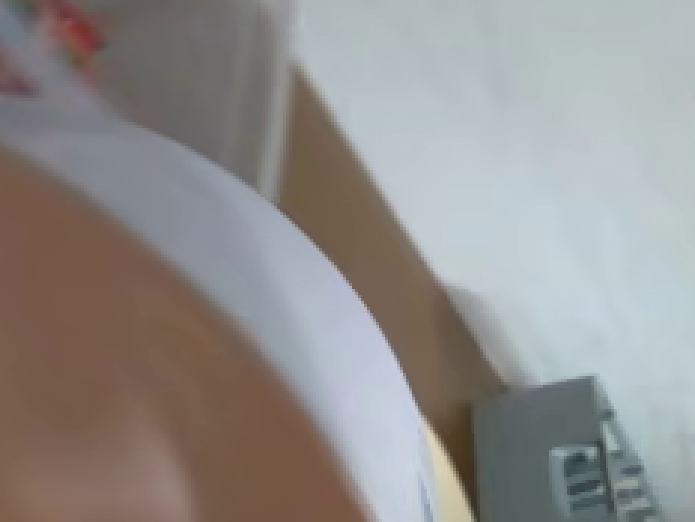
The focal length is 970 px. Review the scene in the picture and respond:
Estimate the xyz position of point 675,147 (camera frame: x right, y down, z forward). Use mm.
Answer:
(241, -83, 692)

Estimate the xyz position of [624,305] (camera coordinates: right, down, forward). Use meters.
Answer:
(0.240, 0.039, 0.816)

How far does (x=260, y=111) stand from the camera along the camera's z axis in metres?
0.323

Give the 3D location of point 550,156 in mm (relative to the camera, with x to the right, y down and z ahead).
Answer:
(149, -76, 698)

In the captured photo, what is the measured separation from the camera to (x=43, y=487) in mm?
142

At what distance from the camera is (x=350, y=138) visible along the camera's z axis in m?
0.690

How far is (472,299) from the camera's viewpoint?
81.2 cm

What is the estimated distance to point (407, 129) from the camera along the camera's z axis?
0.686 meters

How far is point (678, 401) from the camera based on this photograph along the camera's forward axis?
0.911m

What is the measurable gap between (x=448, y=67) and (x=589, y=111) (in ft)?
0.352

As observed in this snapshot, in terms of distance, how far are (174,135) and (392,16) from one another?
32.3 cm

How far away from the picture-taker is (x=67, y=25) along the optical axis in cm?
36.1

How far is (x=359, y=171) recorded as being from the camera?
698mm

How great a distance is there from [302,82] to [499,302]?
10.78 inches

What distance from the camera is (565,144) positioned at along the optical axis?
27.21 inches
